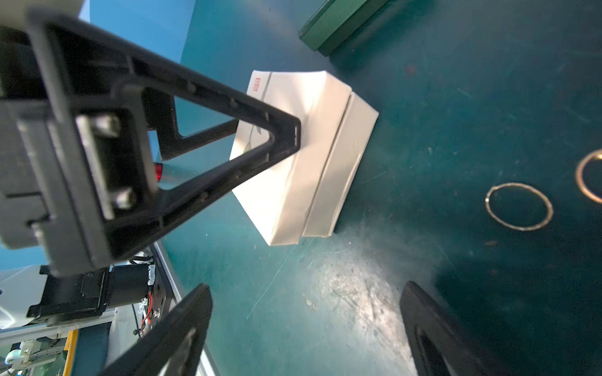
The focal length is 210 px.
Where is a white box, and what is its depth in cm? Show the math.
Location: (291, 200)
Opposite edges: (292, 243), (316, 72)
Size in pixels = √((316 - 292)² + (243 - 72)²) = 173 px
True size ≈ 9.3 cm
Depth = focal length · true size / size in pixels = 210 · 9.3 / 173 = 11.3 cm
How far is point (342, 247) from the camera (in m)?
0.143
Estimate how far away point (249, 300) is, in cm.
20.0
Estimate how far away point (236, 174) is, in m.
0.086
